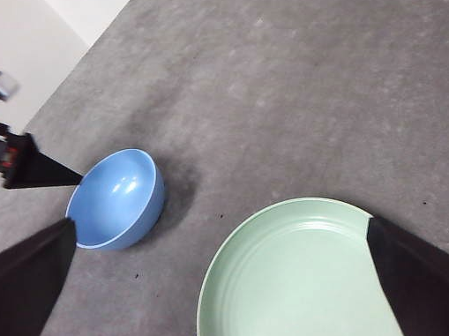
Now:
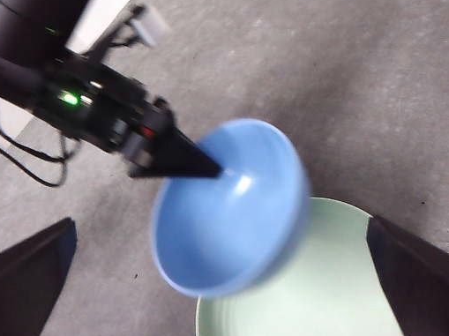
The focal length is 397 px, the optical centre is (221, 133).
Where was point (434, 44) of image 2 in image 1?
[435, 44]
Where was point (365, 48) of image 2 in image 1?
[366, 49]
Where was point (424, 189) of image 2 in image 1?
[425, 189]
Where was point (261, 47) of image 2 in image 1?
[262, 47]
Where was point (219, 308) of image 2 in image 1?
[220, 304]
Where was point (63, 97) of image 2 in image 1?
moved
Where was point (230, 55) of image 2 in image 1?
[231, 55]
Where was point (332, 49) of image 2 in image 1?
[333, 49]
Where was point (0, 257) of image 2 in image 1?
on the gripper
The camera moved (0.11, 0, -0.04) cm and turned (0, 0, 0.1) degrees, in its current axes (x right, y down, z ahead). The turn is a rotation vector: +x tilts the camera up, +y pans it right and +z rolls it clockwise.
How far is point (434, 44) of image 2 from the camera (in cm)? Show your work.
Match in image 1: (435, 44)
Lens distortion: small
With the camera's turn undone = (435, 44) rotated by (0, 0, -0.1) degrees = (435, 44)
Parallax in x = 435 - 434 = 1 px, too small to triangulate
Depth by eye ≈ 46.2 cm
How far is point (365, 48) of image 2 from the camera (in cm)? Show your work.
Match in image 1: (366, 49)
Lens distortion: small
With the camera's turn undone = (366, 49) rotated by (0, 0, -0.1) degrees = (366, 49)
Parallax in x = 366 - 365 = 1 px, too small to triangulate
Depth by eye ≈ 50.9 cm
